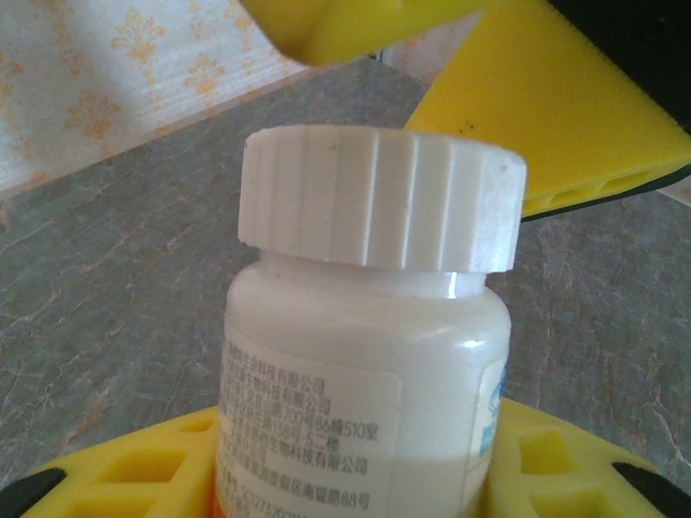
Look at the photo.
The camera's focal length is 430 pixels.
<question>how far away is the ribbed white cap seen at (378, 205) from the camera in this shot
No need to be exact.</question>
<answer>The depth is 6 cm.</answer>
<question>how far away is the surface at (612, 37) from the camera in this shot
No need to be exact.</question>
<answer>The depth is 9 cm.</answer>
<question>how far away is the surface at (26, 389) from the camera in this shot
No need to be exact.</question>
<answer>The depth is 28 cm.</answer>
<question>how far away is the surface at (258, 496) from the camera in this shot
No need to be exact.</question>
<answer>The depth is 6 cm.</answer>
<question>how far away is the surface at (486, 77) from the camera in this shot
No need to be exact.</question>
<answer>The depth is 9 cm.</answer>
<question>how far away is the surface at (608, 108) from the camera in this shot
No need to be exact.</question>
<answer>The depth is 9 cm.</answer>
